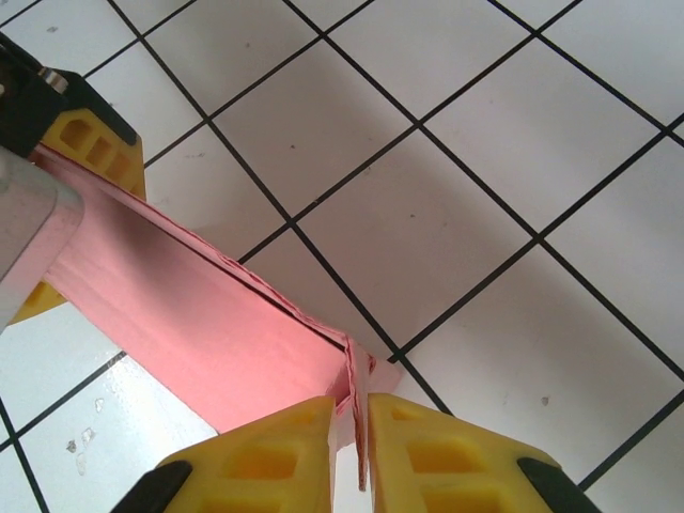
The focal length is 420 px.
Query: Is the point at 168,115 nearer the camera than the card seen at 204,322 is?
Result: No.
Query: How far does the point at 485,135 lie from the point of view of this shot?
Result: 25.5 centimetres.
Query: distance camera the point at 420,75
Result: 27.4 centimetres.
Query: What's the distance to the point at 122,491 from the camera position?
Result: 22.1 centimetres.
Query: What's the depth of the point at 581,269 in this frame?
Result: 22.4 centimetres.
